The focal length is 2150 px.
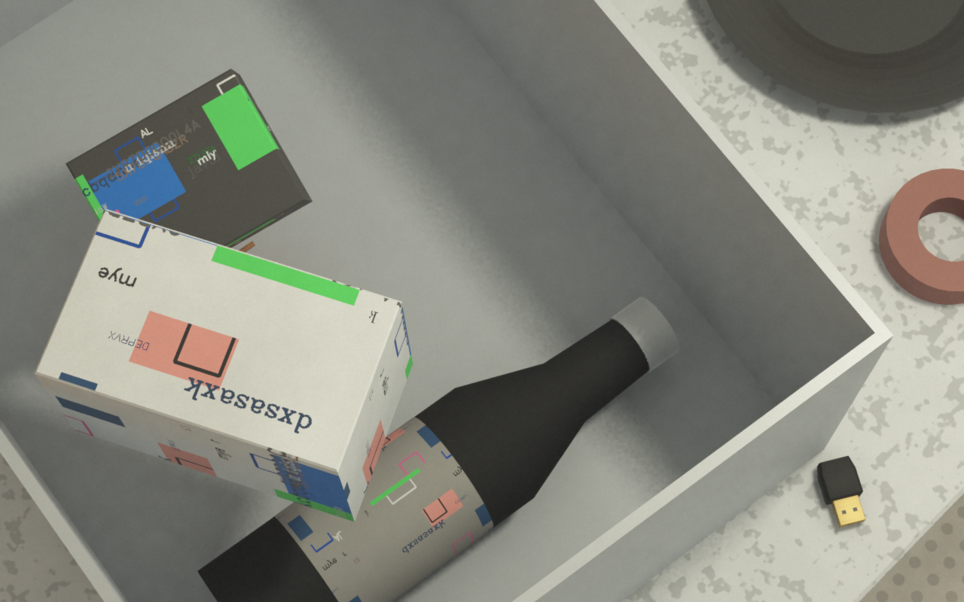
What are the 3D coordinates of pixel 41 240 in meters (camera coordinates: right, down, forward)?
(-0.208, -0.029, 1.014)

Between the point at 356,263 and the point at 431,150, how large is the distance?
6.8cm

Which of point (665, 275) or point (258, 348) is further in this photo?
point (665, 275)

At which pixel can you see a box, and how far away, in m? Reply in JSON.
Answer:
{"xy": [196, 167], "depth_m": 0.896}

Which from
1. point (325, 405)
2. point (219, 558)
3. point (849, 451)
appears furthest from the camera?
point (849, 451)

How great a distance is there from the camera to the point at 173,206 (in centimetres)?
89.6

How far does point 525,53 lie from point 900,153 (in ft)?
0.63

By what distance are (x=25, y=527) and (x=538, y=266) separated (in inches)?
10.41

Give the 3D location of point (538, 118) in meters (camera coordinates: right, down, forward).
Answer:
(0.027, -0.088, 1.036)

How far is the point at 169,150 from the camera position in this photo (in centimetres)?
89.5

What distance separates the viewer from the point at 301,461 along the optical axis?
2.595 ft

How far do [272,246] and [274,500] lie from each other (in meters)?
0.12

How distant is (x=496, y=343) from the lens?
1.00 metres

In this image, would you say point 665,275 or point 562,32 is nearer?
point 562,32

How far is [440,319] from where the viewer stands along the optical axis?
1.00 m

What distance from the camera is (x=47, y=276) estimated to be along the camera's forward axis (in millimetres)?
1009

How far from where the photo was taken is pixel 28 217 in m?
1.02

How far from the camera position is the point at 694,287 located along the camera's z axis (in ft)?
3.25
